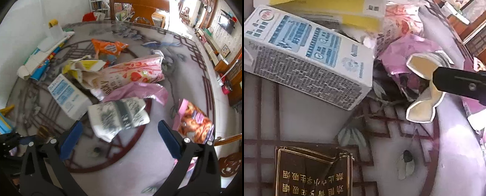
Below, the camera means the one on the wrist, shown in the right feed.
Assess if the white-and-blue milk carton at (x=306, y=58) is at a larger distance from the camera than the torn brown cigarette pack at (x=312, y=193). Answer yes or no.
yes
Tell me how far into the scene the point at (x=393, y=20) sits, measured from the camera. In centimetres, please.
26.7 centimetres
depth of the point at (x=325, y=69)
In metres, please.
0.168 metres
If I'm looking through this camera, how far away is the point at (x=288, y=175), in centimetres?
11.3 centimetres
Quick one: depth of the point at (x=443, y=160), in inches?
9.6 inches
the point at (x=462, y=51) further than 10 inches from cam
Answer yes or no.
yes
